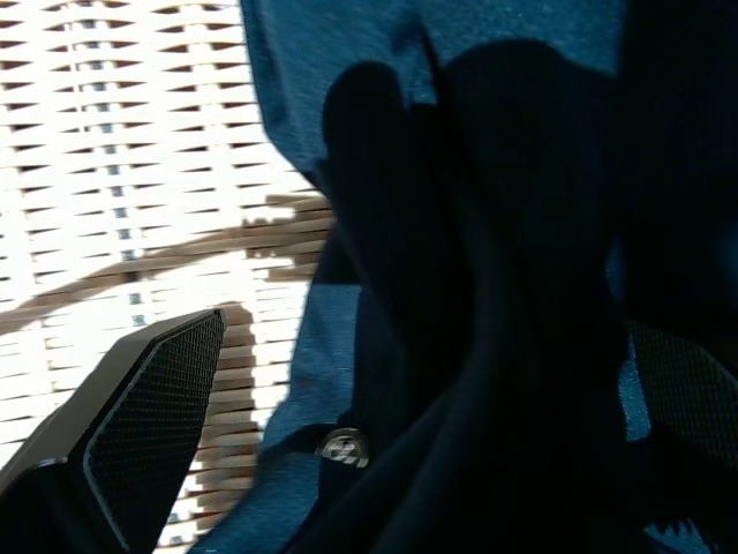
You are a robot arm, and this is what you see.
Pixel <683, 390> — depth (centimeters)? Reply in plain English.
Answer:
Seen from the camera, pixel <683, 390> lies at a depth of 8.3 cm.
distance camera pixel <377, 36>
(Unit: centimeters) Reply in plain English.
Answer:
Looking through the camera, pixel <377, 36> is about 9.8 cm away.
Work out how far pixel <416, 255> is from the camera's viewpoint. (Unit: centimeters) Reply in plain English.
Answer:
In camera coordinates, pixel <416, 255> has a depth of 9.9 cm.
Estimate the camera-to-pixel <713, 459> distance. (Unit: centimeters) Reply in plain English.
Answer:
The distance between the lens and pixel <713, 459> is 7.7 cm.
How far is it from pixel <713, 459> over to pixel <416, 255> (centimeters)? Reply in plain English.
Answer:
Pixel <713, 459> and pixel <416, 255> sit about 6.5 cm from each other.
